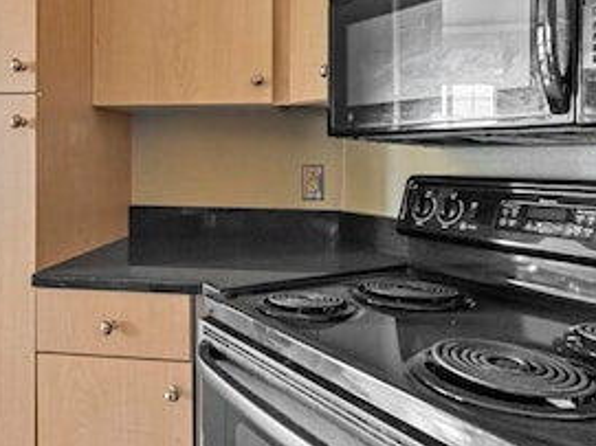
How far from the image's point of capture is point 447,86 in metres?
1.12

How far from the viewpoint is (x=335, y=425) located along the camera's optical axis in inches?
35.0

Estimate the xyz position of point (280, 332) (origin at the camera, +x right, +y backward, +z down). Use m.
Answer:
(-0.03, -1.03, 0.17)

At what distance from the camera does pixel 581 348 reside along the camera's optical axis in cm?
99

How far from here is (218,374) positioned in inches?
45.7

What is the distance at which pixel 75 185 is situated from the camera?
5.35ft

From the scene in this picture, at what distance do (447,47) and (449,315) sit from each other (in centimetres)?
47

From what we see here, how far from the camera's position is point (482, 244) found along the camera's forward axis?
1.38 metres

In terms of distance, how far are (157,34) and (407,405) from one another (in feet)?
4.02

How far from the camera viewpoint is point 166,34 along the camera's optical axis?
1.65 m

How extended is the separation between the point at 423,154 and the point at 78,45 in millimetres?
940

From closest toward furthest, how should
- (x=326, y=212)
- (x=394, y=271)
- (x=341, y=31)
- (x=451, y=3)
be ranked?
(x=451, y=3) → (x=341, y=31) → (x=394, y=271) → (x=326, y=212)

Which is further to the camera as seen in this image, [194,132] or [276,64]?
[194,132]

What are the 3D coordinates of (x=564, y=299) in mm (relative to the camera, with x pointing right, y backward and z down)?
(481, -1261, 133)

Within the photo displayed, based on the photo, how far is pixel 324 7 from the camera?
57.7 inches

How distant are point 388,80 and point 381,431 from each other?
668mm

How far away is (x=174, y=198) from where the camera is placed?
2.01m

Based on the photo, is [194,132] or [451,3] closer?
[451,3]

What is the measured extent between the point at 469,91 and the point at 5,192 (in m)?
1.04

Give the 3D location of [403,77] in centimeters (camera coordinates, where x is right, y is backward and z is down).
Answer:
(19, -120, -27)

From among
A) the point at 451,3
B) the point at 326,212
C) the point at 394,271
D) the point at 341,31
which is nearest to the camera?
the point at 451,3

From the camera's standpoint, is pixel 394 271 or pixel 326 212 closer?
pixel 394 271

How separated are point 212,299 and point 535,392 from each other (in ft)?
2.14
